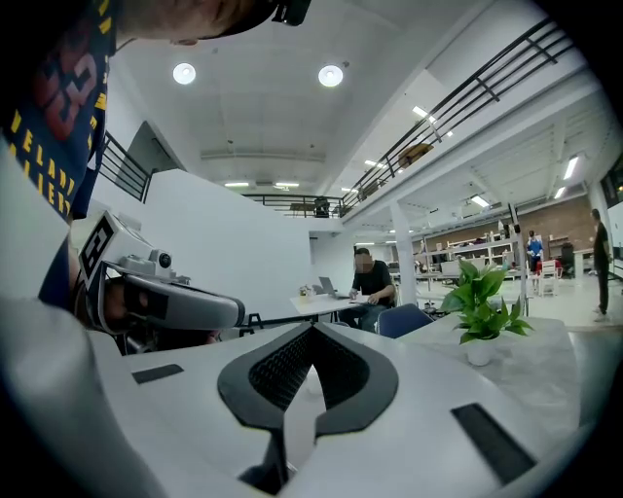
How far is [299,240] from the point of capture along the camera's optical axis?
10.666ft

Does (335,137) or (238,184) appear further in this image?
(238,184)

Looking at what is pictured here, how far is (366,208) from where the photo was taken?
3907 mm

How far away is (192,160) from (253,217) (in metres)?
4.575

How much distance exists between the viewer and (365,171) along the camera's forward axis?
257.25 inches

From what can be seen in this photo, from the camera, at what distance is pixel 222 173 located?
5993 mm

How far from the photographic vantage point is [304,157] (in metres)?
6.126

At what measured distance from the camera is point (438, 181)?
196.5 cm

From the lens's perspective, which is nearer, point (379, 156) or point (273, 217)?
point (273, 217)

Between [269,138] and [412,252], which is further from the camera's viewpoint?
[269,138]

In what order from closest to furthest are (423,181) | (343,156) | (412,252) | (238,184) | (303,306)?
1. (303,306)
2. (423,181)
3. (412,252)
4. (343,156)
5. (238,184)

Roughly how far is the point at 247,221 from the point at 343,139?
4550 millimetres

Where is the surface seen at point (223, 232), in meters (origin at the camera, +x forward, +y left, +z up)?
(2.691, 1.794, 0.351)

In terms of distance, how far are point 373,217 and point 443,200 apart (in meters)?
2.134

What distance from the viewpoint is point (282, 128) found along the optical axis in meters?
4.550

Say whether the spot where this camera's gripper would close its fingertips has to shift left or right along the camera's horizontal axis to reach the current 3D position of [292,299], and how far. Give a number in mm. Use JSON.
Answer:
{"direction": "left", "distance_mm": 225}

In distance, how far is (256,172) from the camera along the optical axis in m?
6.491

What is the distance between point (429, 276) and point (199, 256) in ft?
14.566

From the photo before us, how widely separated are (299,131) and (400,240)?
538.4 cm

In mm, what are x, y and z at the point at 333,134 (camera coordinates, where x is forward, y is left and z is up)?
(4995, -856, 4679)

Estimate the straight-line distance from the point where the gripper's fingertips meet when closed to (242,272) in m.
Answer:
2.967

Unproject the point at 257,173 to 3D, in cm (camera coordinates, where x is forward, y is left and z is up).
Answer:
(656.6, 272.3, 382.2)

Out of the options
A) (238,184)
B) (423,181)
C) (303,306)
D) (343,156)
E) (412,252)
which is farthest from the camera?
(238,184)

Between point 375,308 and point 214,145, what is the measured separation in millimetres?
7438

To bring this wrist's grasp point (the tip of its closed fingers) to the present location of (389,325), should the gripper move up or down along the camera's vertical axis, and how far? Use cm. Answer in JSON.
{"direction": "down", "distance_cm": 34.1}

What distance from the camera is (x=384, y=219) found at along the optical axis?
4.657 meters

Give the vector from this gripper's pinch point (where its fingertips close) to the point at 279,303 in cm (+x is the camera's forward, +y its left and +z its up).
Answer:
(280.7, 66.6, -106.7)
